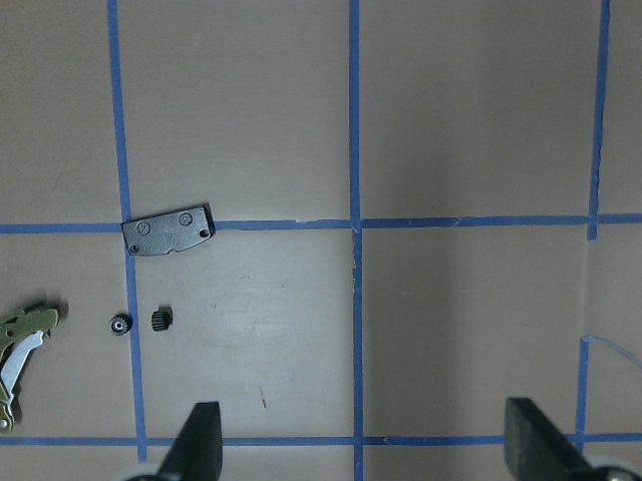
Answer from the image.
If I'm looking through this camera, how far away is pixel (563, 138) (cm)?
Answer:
About 46.6 cm from the camera.
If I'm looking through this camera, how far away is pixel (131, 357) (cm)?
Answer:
About 50.6 cm from the camera.
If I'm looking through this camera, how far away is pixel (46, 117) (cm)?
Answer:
About 47.4 cm from the camera.
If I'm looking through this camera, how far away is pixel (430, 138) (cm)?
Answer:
About 46.9 cm from the camera.
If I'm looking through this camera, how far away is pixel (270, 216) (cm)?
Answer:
About 48.3 cm from the camera.
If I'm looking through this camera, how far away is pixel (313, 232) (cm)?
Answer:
About 48.4 cm from the camera.
